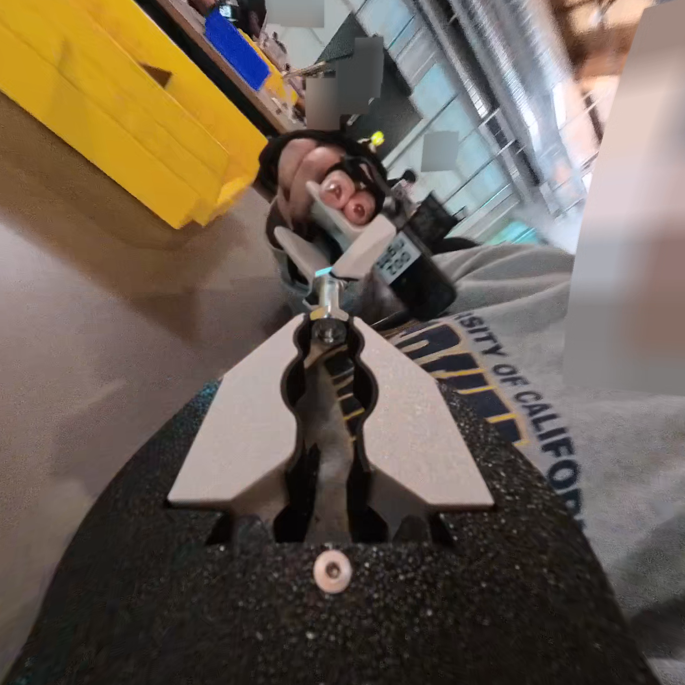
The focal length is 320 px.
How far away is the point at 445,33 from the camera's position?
468.7 centimetres

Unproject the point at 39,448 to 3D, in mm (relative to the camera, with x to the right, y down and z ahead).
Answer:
(-142, 50, 141)

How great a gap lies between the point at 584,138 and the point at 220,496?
19.535ft

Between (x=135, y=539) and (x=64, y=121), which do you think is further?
(x=64, y=121)

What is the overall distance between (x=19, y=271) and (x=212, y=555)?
234mm

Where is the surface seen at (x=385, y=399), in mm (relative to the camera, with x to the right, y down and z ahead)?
(12, 16, 88)

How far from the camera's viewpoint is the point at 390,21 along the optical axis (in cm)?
506.1

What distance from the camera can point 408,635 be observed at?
43 mm

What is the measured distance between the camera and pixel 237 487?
64 mm

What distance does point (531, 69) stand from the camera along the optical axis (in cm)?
400.1

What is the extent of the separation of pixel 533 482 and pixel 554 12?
6046 mm

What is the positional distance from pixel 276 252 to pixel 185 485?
0.28 meters

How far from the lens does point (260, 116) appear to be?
147.1 cm

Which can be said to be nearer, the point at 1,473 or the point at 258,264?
the point at 1,473

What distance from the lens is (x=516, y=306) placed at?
327 millimetres

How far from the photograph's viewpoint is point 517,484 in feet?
0.22

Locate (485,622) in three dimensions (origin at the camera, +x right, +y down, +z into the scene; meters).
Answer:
(0.020, 0.039, 0.044)

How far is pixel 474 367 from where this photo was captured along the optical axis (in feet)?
0.97

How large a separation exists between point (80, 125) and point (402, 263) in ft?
1.02

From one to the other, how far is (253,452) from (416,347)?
0.910 feet

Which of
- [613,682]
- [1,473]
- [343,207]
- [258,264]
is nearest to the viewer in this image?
[613,682]

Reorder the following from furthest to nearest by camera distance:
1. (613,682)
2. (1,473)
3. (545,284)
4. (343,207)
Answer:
(545,284) > (343,207) > (1,473) > (613,682)

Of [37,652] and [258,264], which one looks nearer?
[37,652]
